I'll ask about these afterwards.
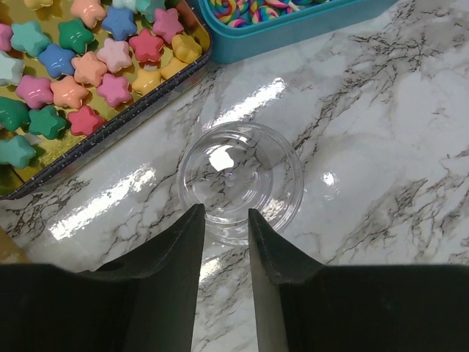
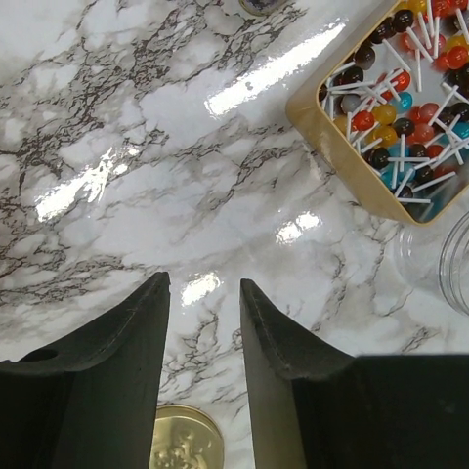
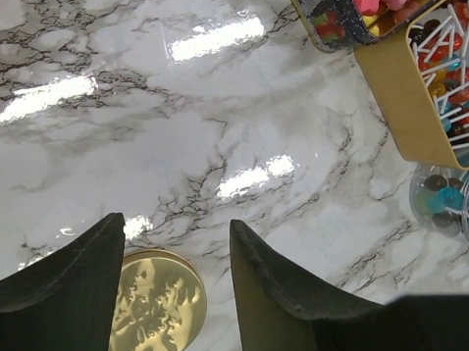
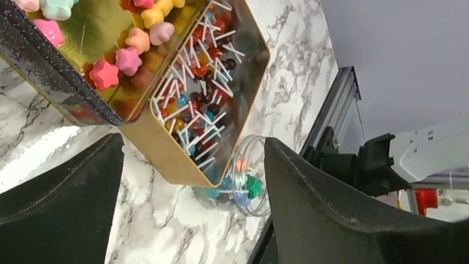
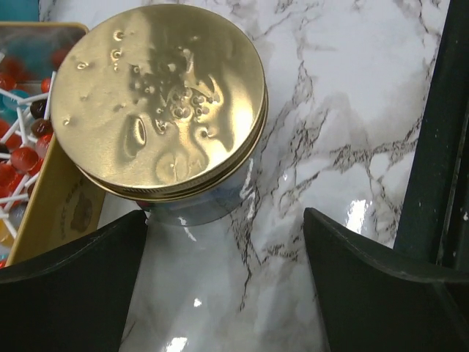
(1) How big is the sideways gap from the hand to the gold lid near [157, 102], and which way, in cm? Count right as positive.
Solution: -2.3
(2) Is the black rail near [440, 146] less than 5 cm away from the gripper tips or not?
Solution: no
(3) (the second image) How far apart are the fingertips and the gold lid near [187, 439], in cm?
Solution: 19.0
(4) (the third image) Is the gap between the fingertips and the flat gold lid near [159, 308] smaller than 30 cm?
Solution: yes
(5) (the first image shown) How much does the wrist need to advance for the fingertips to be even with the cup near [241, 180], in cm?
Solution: 7.7
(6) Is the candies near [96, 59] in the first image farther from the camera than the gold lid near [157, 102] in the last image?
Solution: yes
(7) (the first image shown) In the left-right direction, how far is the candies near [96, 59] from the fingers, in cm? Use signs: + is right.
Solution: -9.5
